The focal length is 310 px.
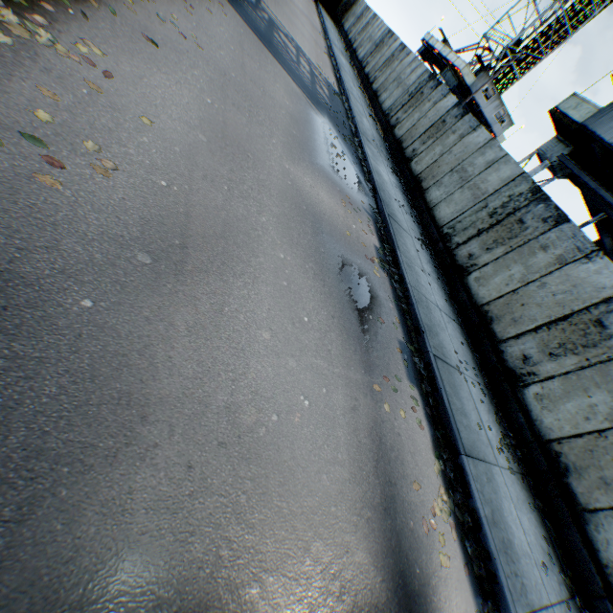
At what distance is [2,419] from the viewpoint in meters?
1.67

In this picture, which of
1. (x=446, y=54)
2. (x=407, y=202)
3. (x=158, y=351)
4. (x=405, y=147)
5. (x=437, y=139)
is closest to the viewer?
(x=158, y=351)

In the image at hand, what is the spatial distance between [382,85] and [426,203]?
12.7 m

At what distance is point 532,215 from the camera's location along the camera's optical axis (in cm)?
879

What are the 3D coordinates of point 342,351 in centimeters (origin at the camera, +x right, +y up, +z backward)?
(50, -63, -428)

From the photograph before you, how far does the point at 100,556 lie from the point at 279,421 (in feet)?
5.12

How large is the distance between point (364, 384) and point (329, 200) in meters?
4.32

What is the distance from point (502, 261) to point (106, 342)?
32.3ft

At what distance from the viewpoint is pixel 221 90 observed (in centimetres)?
569

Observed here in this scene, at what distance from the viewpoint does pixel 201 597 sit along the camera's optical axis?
190cm

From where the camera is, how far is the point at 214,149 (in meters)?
4.50

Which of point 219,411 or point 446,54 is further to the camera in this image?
point 446,54

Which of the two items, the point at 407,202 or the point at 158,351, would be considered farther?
the point at 407,202

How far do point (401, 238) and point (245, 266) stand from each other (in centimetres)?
642

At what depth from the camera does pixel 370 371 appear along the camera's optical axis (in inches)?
179

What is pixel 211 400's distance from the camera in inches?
101

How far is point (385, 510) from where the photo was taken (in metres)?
3.37

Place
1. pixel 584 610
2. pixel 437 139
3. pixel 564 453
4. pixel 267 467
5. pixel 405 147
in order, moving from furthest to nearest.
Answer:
pixel 405 147, pixel 437 139, pixel 564 453, pixel 584 610, pixel 267 467

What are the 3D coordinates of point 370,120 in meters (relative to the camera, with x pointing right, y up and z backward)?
(3.44, 10.06, -16.55)

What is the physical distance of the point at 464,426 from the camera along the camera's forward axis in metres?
5.44

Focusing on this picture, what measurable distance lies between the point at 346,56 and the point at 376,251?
2618cm

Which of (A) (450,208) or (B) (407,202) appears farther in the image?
(B) (407,202)

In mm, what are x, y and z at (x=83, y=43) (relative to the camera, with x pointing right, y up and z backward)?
(-2642, 3120, -3637)
